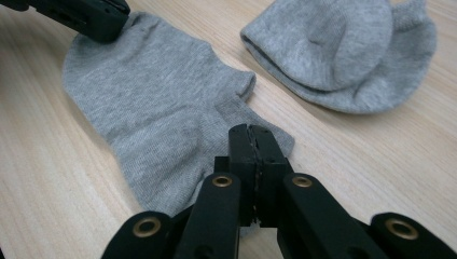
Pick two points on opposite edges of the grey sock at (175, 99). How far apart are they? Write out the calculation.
Physical span ≈ 7.0 cm
Endpoints: (107, 141), (228, 67)
Span in the image = √((228 - 107)² + (141 - 67)²) = 142 px
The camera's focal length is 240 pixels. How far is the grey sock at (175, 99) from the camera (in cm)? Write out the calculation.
Depth = focal length · physical span / span in the image = 240 · 7.0 / 142 = 11.8 cm
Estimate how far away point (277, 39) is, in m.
0.130
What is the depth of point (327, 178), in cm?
11.0
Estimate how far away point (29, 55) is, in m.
0.154
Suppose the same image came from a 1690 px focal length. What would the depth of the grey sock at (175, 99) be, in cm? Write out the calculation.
Depth = focal length · physical span / span in the image = 1690 · 7.0 / 142 = 83.3 cm
